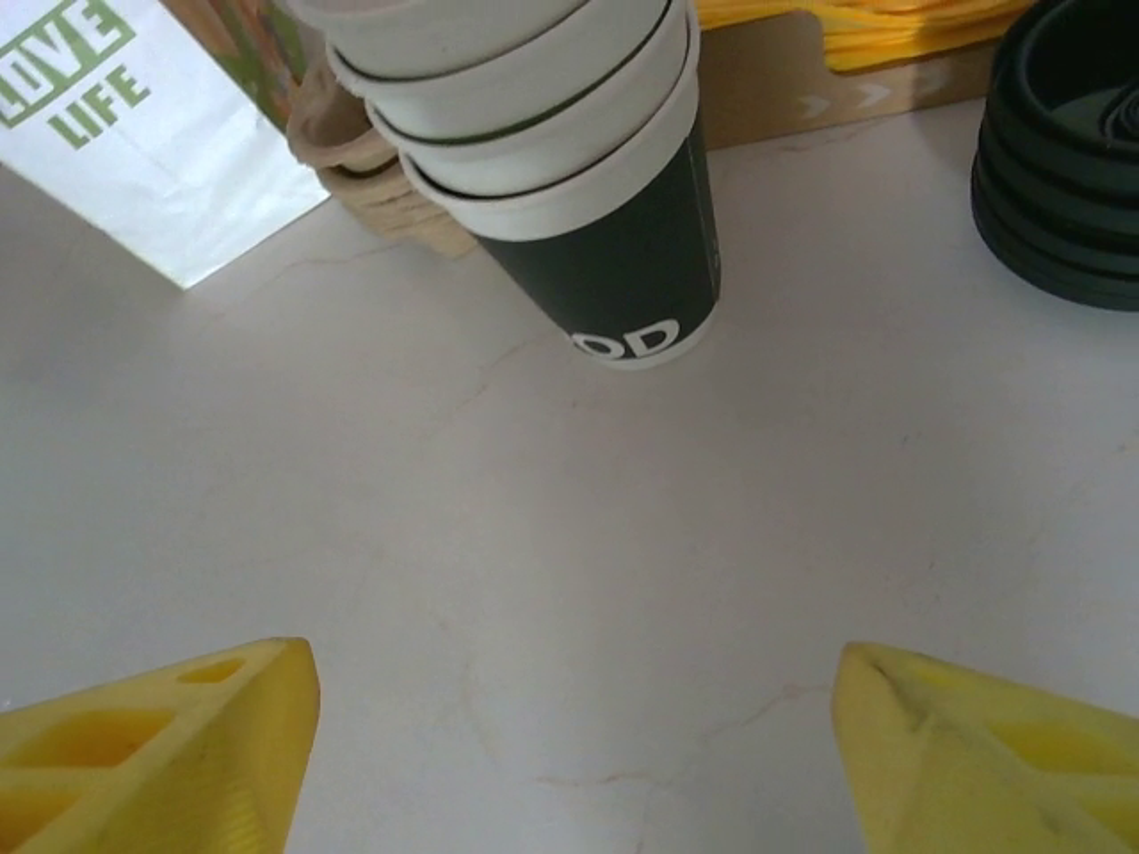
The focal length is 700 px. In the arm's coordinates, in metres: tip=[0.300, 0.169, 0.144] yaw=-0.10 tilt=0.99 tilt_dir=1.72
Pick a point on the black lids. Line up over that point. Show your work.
Black lids: at (1068, 161)
Spot straight below the gripper: (731, 739)
Gap right in the picture: about 0.107 m
Gap up in the picture: about 0.127 m
Picture right, in the arm's axes = (cos(yaw), sin(yaw)) = (cos(-0.10), sin(-0.10)) = (0.995, -0.100)
Picture up, in the arm's axes = (-sin(yaw), cos(yaw)) = (0.100, 0.995)
Move = gap right * picture right + gap up * picture up = 0.107 * (0.995, -0.100) + 0.127 * (0.100, 0.995) = (0.119, 0.116) m
New position = tip + move = (0.300, 0.169) + (0.119, 0.116) = (0.419, 0.285) m
Distance to move = sqrt(0.119^2 + 0.116^2) = 0.166 m
Already lined up (within 0.02 m)? 0.166 >= 0.02, so no
